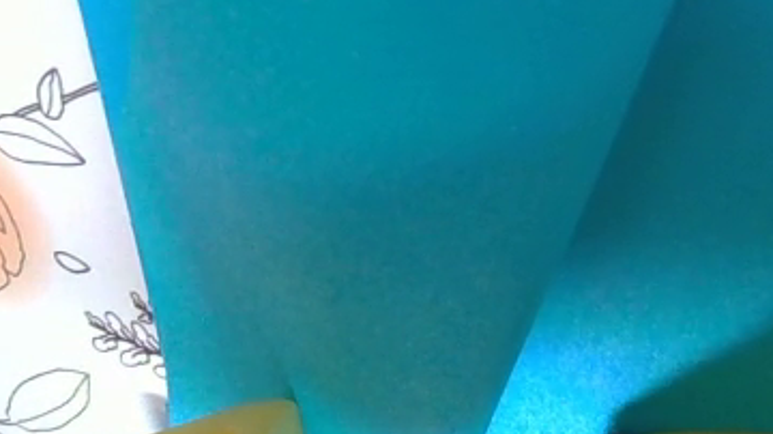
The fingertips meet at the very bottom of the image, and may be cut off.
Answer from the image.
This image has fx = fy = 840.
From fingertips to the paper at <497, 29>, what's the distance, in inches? 1.9 inches
